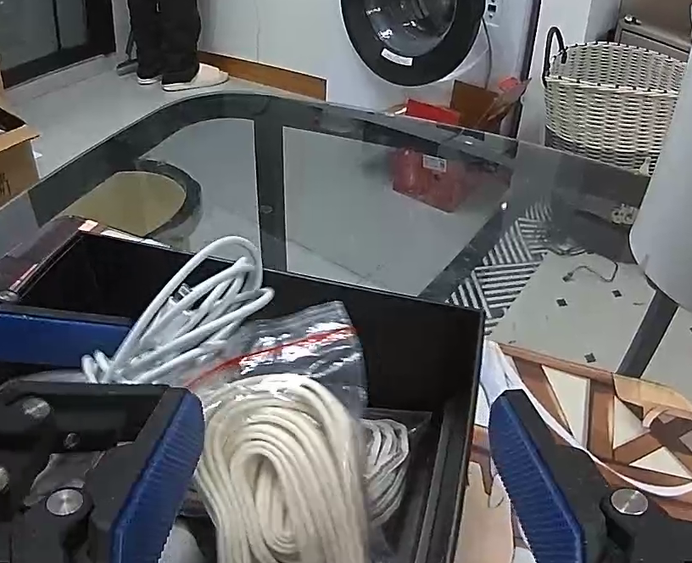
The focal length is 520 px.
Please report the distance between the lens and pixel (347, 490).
14.7 centimetres
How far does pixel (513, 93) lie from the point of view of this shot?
116.5 centimetres
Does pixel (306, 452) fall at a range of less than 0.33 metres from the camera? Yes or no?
yes
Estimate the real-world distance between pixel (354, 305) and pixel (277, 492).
7.2 centimetres
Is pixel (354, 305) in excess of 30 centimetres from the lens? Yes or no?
no
